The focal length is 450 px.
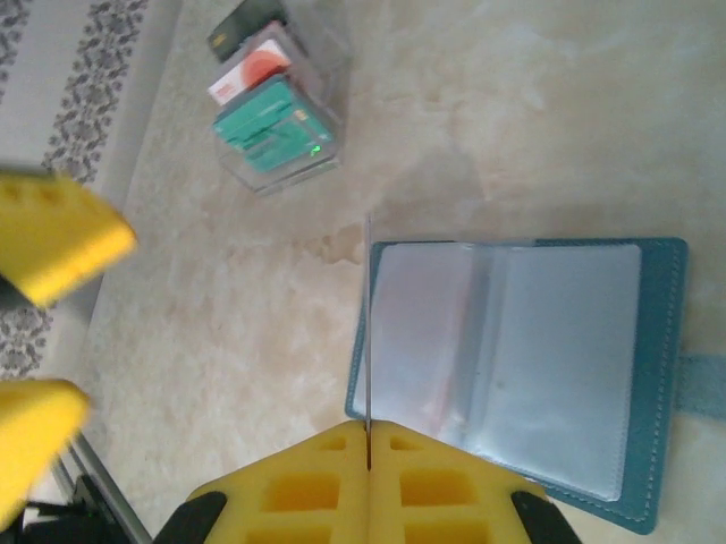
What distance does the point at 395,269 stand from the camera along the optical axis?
0.247 m

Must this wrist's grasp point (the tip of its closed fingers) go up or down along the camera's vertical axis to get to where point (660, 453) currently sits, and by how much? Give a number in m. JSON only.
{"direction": "down", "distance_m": 0.024}

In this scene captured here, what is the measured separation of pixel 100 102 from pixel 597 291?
2.544ft

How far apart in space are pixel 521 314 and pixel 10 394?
17.7 centimetres

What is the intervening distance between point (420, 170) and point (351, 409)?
0.147 metres

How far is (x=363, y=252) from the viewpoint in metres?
0.286

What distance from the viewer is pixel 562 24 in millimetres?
223

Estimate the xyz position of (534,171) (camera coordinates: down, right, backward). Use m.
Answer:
(-0.051, 0.083, -0.215)

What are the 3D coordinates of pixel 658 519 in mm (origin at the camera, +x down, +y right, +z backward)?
(80, 97, -145)

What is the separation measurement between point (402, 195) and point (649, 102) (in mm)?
132

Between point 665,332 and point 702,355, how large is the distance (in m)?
0.014

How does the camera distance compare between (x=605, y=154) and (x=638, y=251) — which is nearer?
(x=638, y=251)

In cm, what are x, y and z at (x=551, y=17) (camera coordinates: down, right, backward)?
(-13.4, 9.7, -22.8)

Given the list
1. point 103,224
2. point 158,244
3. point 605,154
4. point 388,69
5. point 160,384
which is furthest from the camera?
point 158,244

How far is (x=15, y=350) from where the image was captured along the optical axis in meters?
0.647

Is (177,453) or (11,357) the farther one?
(11,357)

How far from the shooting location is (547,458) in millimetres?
172

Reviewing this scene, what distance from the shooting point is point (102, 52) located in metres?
0.688

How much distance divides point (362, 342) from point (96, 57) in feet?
2.300

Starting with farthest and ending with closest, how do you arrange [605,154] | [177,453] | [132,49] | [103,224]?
[132,49], [177,453], [605,154], [103,224]

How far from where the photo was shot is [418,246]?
0.240 meters

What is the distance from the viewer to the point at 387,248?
0.257 m

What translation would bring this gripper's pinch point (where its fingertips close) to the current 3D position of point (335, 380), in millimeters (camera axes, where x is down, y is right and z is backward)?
(29, -18, -184)

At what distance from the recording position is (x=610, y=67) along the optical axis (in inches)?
7.89

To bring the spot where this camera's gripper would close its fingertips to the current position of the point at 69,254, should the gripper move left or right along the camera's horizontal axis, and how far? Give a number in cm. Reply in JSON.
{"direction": "left", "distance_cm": 10.7}

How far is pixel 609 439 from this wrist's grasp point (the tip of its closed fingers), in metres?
0.112

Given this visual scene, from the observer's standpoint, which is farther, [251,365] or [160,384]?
[160,384]
